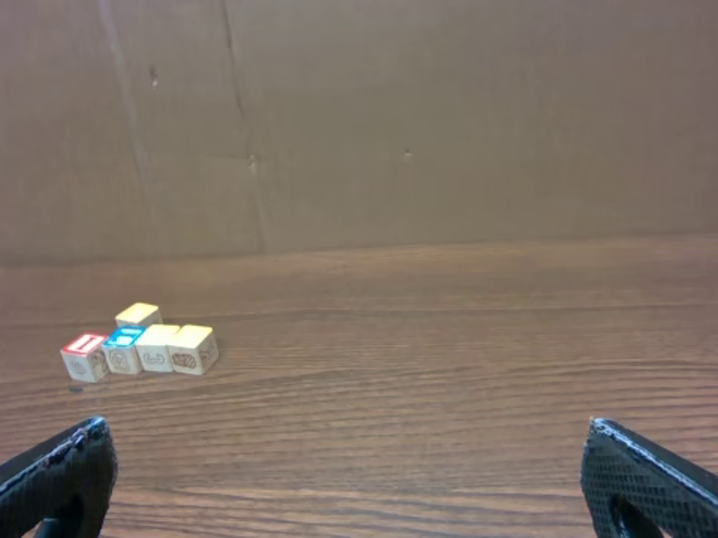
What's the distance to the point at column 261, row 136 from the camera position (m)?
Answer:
0.580 meters
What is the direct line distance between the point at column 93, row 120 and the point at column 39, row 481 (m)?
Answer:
0.623 meters
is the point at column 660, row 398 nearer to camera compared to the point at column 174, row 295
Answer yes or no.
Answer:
yes
